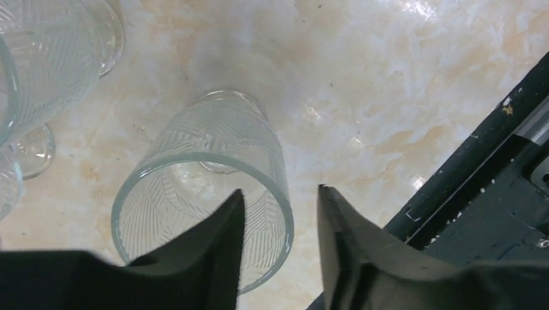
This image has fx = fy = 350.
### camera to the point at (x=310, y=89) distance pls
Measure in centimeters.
22.4 cm

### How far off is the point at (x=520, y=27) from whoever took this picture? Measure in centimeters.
21.3 cm

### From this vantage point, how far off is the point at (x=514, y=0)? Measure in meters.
0.206 m

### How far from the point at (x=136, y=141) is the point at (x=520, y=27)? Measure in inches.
10.3 in

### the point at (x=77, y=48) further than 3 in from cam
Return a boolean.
True

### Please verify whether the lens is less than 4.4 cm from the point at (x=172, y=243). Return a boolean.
False

